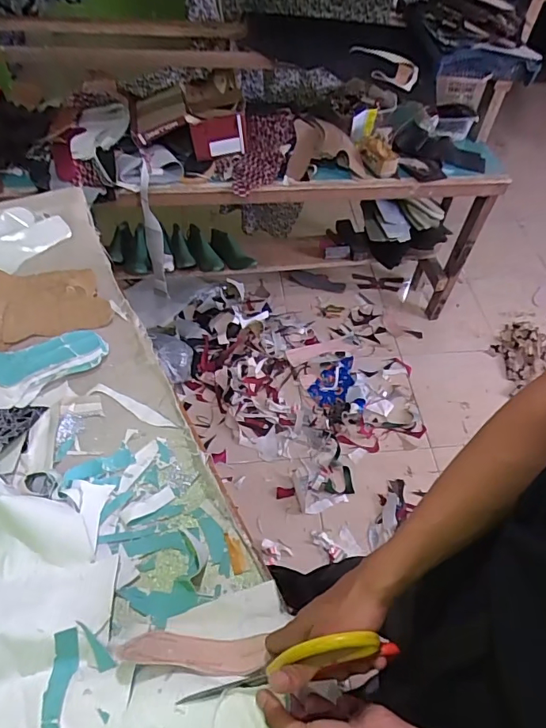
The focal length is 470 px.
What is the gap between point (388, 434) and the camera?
5.220ft

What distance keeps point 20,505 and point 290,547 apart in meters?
0.924

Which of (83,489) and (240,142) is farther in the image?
(240,142)

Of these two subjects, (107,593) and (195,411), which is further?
(195,411)

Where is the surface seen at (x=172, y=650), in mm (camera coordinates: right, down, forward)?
(-106, 305, 479)

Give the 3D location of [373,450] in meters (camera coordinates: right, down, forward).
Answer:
(0.335, 0.293, 1.548)

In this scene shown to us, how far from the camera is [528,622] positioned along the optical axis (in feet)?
0.982

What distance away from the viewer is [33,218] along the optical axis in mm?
911

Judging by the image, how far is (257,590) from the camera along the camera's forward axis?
54.3 cm

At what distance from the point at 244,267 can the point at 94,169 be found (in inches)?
24.23

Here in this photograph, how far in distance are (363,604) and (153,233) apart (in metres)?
1.198

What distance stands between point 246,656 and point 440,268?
172.8 centimetres

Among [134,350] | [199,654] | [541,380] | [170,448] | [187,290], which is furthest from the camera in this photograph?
[187,290]

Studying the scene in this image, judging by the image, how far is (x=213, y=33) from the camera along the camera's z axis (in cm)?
122.5

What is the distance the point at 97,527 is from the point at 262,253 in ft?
4.338

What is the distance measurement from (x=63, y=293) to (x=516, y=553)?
743 mm

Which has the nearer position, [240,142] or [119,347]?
[119,347]

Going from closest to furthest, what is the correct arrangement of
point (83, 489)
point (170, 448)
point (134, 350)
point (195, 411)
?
1. point (83, 489)
2. point (170, 448)
3. point (134, 350)
4. point (195, 411)

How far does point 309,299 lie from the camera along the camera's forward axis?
1972mm

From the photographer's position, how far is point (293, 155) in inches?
52.64

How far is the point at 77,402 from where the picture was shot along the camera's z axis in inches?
27.81

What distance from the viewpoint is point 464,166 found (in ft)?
4.897

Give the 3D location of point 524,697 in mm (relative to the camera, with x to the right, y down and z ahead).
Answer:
(167, 222, 288)
